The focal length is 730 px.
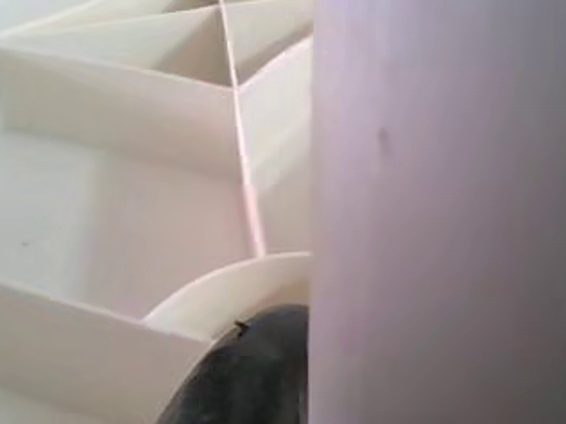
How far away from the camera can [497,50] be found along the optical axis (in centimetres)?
4.3

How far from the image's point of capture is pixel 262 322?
0.271 ft

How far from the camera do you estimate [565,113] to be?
0.139ft

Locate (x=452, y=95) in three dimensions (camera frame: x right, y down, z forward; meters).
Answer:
(0.011, -0.007, 0.046)

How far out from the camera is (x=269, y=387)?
0.071 meters

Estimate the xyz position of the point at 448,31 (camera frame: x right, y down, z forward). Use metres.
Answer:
(0.010, -0.011, 0.045)

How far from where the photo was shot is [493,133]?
0.045 m

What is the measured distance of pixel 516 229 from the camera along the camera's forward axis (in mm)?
46

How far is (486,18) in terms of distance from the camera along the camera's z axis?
43mm

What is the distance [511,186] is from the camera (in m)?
0.045

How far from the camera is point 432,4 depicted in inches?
1.77
